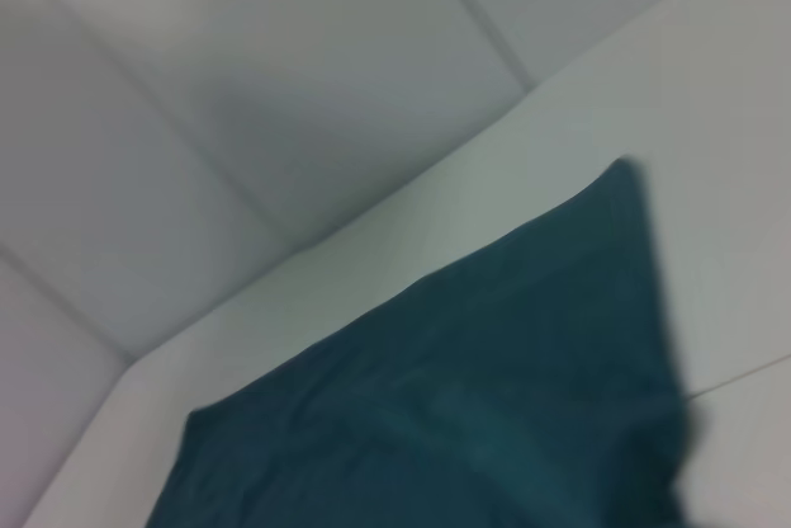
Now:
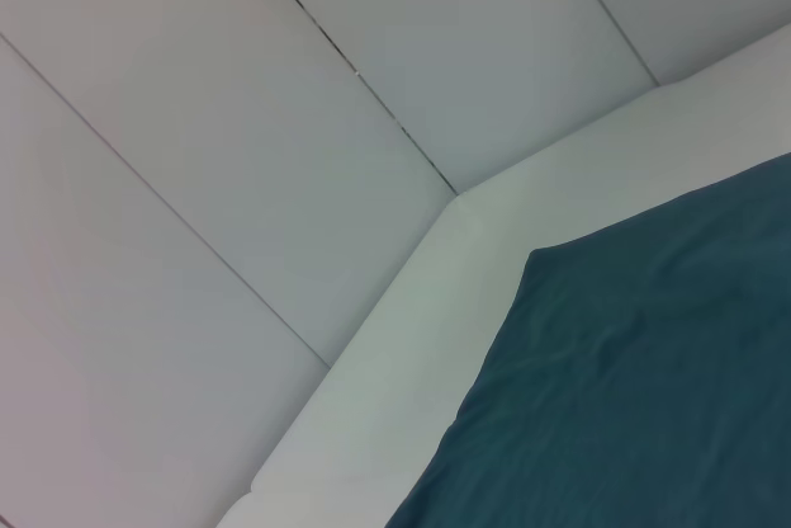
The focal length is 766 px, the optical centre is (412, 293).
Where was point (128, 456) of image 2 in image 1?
out of view
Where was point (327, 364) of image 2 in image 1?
out of view
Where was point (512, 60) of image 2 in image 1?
[166, 233]
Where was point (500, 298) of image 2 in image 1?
[163, 465]
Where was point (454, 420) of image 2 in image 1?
out of view
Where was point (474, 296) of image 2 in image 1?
[140, 466]
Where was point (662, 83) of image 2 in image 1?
[303, 246]
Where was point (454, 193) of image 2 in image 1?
[130, 360]
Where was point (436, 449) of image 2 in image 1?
out of view
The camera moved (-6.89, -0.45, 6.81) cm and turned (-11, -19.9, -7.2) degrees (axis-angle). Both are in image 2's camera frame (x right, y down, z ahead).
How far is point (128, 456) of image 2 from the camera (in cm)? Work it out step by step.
In image 1: out of view, so can't triangulate
Depth ~ 86.6 cm
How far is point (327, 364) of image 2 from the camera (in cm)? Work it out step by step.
In image 1: out of view, so can't triangulate
Depth ~ 105.1 cm
